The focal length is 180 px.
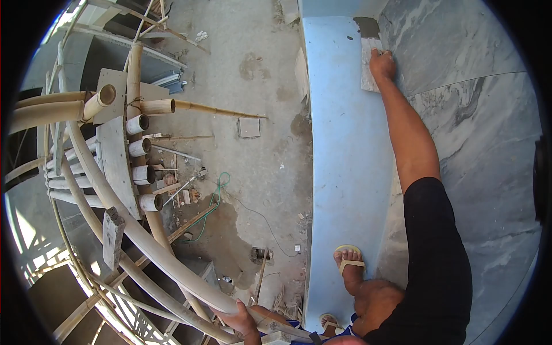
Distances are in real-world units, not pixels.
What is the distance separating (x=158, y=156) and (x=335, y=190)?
15.459 ft

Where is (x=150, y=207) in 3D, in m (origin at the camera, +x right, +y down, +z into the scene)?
(-0.470, 0.103, 0.533)

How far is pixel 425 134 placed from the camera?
0.742ft

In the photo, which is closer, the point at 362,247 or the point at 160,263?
the point at 160,263

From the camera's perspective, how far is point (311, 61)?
18.07 inches

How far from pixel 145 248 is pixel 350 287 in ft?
2.254

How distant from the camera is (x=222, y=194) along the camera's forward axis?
425.0cm

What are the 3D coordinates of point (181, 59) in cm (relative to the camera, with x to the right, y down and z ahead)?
(-240.8, -306.2, 323.8)

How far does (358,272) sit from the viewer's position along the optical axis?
55.8cm

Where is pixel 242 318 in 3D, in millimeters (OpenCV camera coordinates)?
(-100, 406, 393)

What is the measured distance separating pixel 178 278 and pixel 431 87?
31.26 inches

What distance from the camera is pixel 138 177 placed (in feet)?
1.659

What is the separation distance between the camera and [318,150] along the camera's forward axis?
0.532 meters

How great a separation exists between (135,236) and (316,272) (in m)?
0.666

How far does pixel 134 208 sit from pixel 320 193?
0.686 meters

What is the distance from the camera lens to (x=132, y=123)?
17.83 inches

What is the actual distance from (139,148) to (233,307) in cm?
61.9

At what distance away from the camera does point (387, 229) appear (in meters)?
0.518

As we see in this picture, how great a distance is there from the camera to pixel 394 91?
29.0 cm
